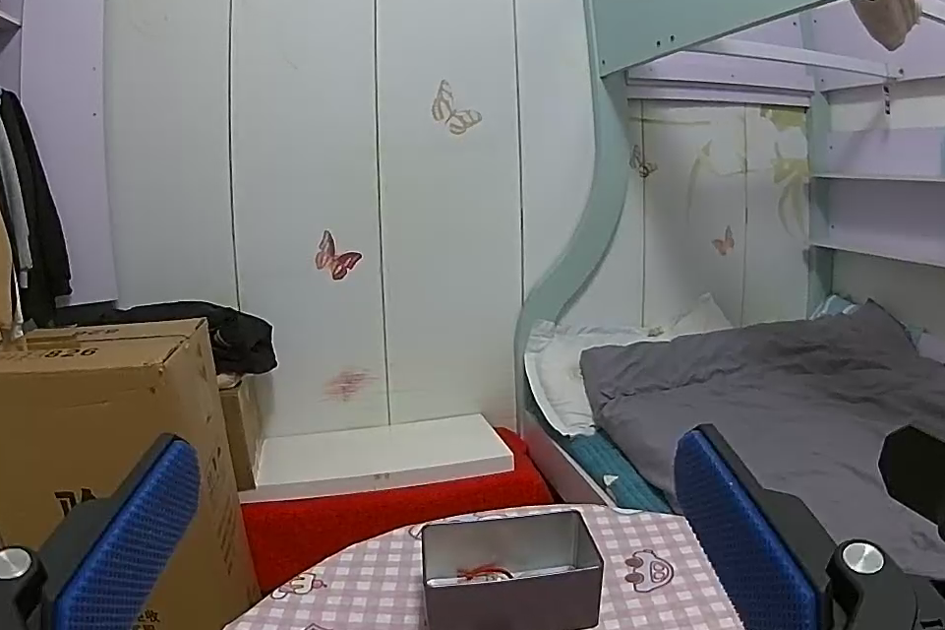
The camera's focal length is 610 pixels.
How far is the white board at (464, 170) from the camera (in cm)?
169.4
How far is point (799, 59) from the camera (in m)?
1.370
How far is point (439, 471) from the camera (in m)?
1.420
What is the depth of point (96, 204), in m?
1.419
